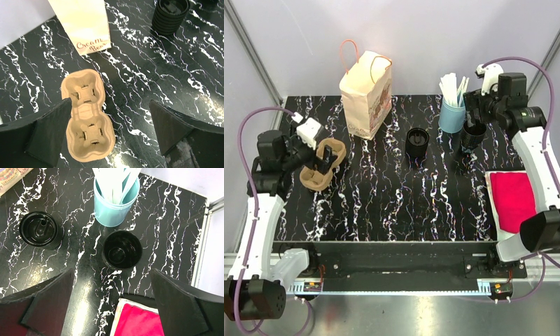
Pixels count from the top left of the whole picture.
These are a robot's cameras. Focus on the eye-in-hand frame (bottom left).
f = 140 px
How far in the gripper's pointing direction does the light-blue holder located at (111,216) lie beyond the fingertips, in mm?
I'd say 226 mm.
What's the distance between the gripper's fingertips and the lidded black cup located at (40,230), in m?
It measures 0.287 m.
